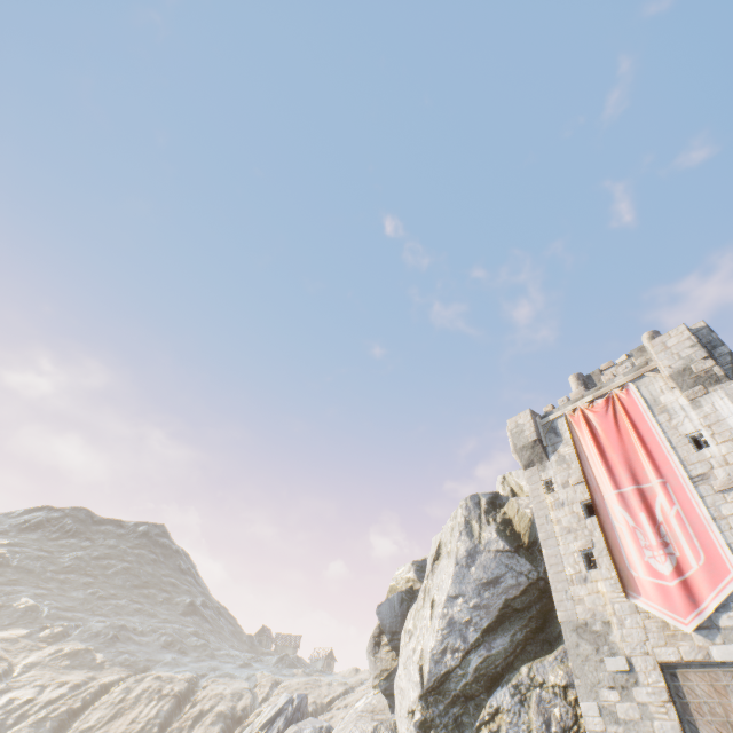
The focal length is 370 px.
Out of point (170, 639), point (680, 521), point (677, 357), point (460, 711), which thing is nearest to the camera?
point (680, 521)

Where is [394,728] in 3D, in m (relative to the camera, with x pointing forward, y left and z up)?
(20.92, -1.60, -20.69)

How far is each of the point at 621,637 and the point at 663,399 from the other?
892 centimetres

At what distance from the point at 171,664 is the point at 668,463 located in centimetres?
7216

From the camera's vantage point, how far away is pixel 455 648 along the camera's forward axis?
672 inches

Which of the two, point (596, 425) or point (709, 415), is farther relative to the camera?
point (596, 425)

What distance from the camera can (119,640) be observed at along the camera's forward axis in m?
58.7

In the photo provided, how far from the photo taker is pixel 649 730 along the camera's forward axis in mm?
10984

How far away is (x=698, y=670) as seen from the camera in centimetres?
1087

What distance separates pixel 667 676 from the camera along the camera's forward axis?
11344 millimetres

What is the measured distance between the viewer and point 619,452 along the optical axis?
15.1m

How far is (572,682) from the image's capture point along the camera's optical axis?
14.3 m

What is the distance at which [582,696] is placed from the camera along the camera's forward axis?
499 inches

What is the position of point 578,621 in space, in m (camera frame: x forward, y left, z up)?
(13.77, -7.98, -9.57)

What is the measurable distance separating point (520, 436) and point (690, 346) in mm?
8081

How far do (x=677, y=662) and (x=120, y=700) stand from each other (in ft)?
184

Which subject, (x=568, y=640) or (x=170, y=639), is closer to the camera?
(x=568, y=640)

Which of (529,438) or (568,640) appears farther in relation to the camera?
(529,438)

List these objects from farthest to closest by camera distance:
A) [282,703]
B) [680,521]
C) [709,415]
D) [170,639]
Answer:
[170,639] > [282,703] > [709,415] > [680,521]

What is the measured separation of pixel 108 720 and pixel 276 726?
2357 centimetres

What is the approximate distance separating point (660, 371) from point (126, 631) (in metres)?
83.1

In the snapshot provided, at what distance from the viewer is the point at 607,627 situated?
13.0 metres

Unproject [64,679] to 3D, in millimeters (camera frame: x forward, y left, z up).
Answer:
(44469, 36617, -38007)
